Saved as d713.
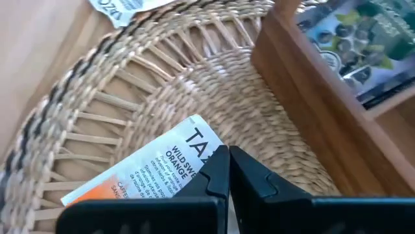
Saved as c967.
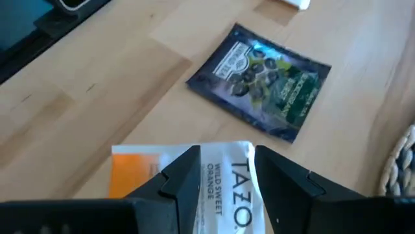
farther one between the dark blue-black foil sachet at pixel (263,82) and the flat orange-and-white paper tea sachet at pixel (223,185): The dark blue-black foil sachet
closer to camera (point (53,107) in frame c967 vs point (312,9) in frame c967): Point (53,107) in frame c967
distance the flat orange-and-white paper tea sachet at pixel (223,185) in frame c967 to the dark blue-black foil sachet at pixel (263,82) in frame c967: 7 centimetres
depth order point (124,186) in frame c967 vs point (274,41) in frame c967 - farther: Point (274,41) in frame c967
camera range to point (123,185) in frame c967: 11 centimetres
